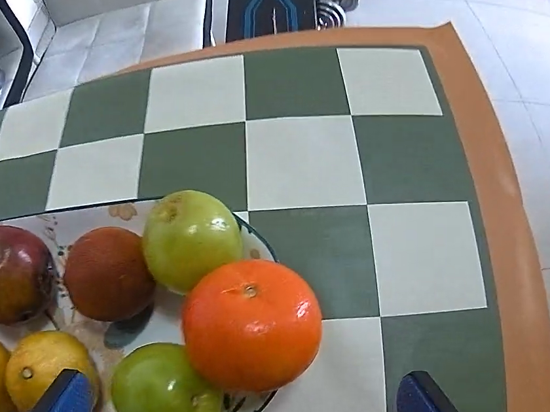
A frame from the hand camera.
Using screen coordinates where y increases downward, is the dy needed to move a cursor from the orange @ x=252, y=325 to the green apple @ x=192, y=240 negative or positive? -> negative
To slide the brown fruit @ x=110, y=272 to the horizontal centre of the photo, which way should it move, right or left? -> right
If the robot grabbed at the view's centre and missed the brown fruit @ x=110, y=272, which way should the next attempt move, left or right? -> left
Does nudging the orange @ x=252, y=325 toward the left edge of the picture mean closing in on the red apple @ x=9, y=272 sideways? -> yes
If the red apple @ x=9, y=272 were knocked directly away from the orange @ x=252, y=325, would it slide toward the right or left edge of the picture? -> left
Which side of centre would the green apple @ x=192, y=240 appear on in a copy of this photo wrongly mirrored left-to-right twice, right or left? -> left
